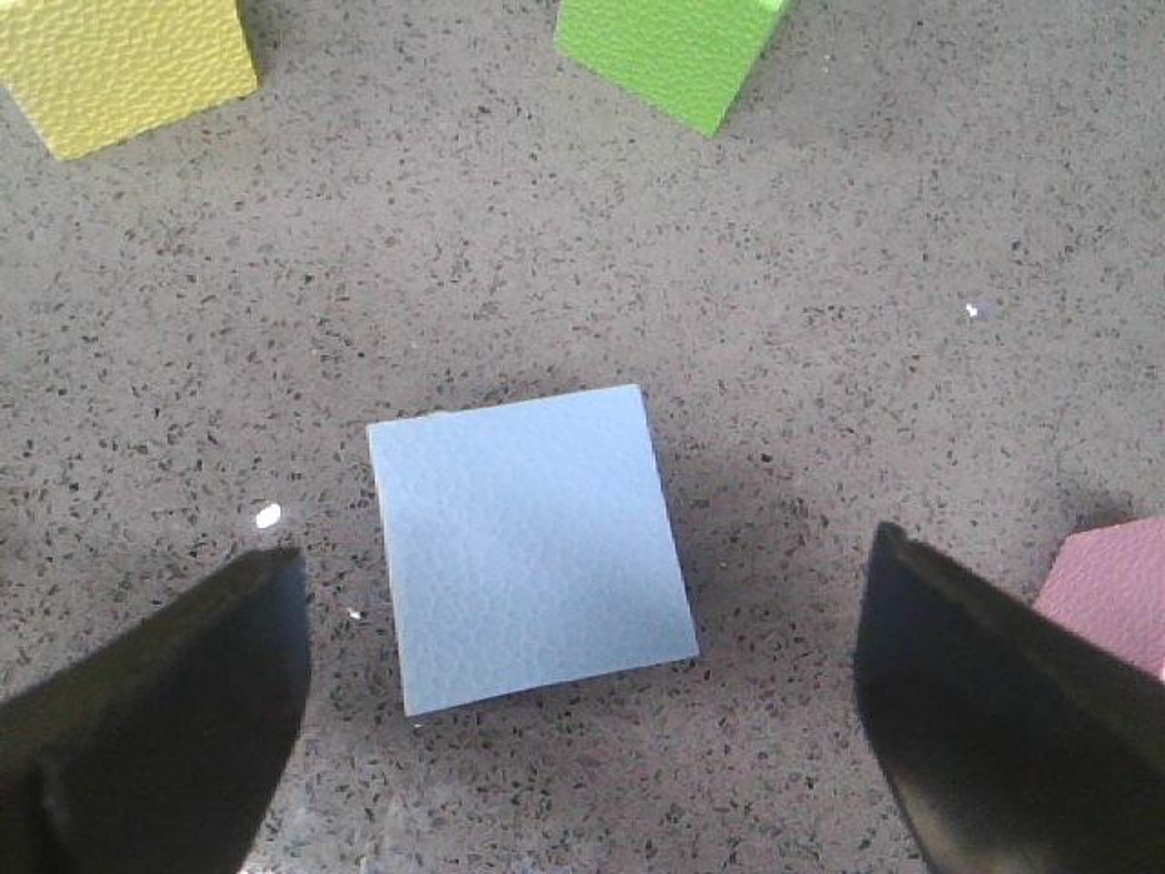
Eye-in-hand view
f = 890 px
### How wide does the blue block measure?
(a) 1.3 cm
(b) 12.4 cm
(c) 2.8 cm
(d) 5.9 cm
d

